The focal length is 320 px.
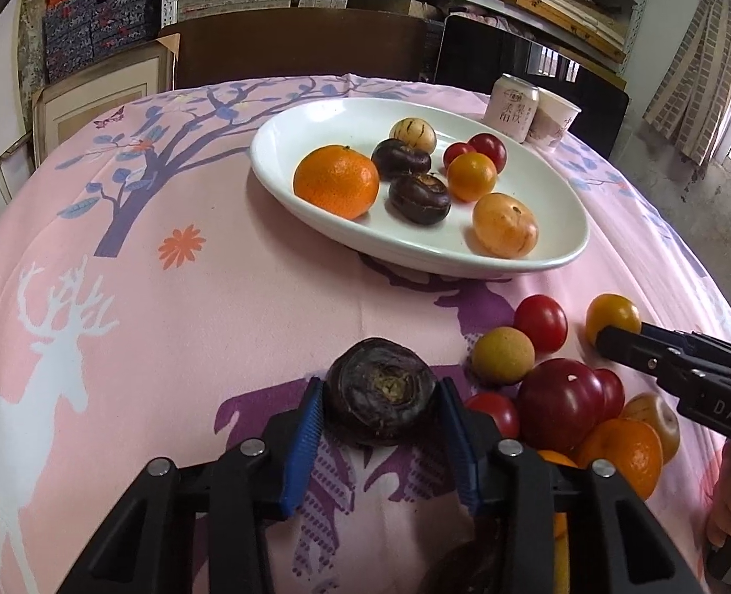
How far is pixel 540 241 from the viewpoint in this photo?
202 millimetres

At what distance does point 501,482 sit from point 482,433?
0.019m

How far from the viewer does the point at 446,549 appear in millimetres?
90

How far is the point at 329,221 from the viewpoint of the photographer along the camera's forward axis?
14.0 centimetres

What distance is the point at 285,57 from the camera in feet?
2.630

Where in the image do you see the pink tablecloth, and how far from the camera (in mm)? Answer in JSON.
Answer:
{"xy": [201, 328], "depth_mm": 138}

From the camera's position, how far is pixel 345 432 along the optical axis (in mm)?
109

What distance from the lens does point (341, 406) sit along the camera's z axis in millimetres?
107

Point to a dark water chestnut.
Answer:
(380, 390)

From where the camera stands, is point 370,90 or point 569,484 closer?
point 569,484

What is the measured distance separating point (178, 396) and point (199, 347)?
0.025 m

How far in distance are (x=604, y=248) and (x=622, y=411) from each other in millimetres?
178

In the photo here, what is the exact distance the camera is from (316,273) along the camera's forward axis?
0.548ft

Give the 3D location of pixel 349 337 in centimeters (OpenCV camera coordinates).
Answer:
(-0.7, 1.8, 14.6)

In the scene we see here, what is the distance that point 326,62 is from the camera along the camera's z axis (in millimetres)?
844

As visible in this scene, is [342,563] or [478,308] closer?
[342,563]

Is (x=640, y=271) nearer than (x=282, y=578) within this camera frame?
No

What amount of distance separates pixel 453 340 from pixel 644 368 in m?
0.107

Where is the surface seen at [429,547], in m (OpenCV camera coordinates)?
(0.022, 0.092, 0.091)
